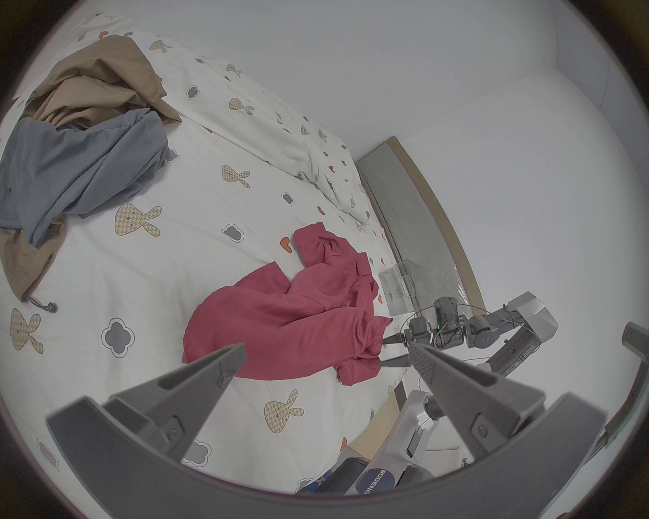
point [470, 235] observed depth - 94.5 cm.
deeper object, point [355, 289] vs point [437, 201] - Point [437, 201].
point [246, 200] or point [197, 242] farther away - Point [246, 200].
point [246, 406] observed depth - 20.9 cm.
